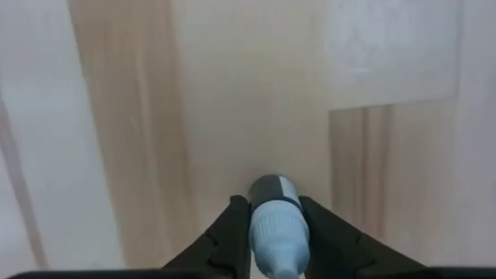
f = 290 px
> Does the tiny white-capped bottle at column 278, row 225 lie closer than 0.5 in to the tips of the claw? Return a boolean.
False
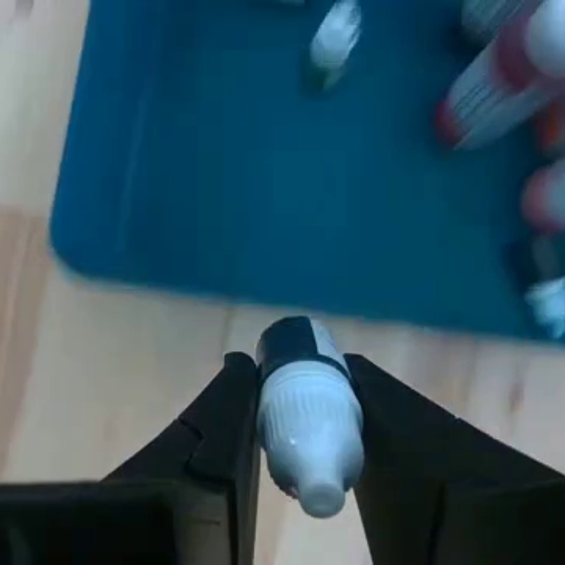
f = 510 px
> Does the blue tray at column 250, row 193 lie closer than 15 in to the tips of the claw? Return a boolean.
True
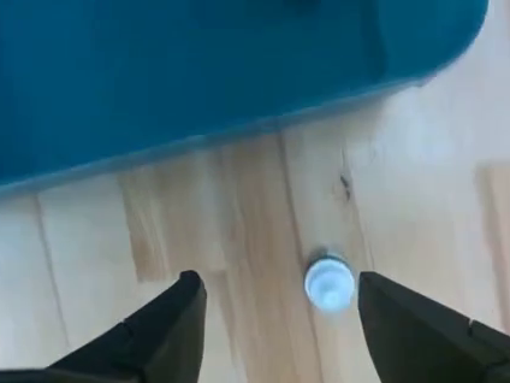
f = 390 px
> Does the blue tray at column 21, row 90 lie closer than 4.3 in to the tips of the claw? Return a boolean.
False
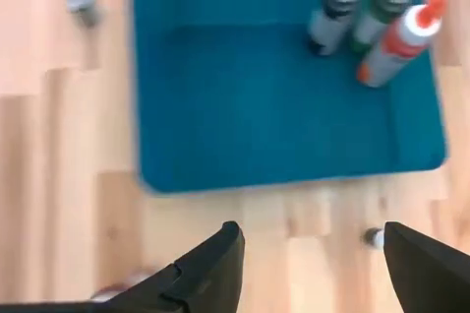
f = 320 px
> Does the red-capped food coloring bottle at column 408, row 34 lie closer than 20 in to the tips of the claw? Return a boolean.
True
